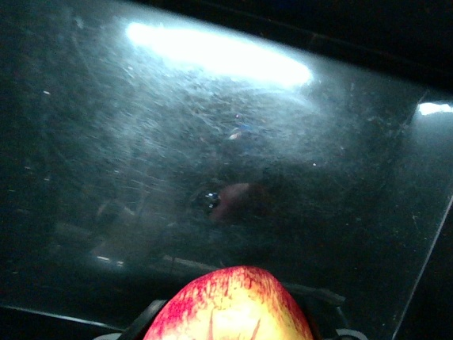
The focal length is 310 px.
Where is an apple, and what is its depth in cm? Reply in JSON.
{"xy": [234, 325], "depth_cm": 10.6}
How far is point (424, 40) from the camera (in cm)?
15.3
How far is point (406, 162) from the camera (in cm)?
19.0
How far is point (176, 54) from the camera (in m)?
0.172
